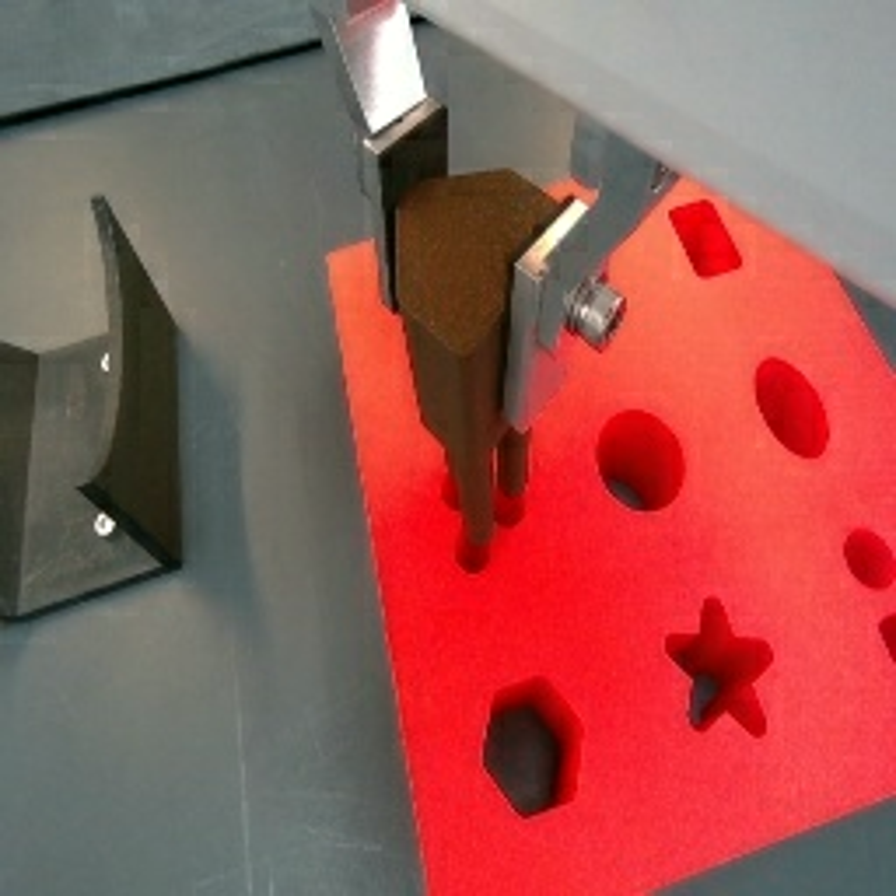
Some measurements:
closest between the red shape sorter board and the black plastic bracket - the red shape sorter board
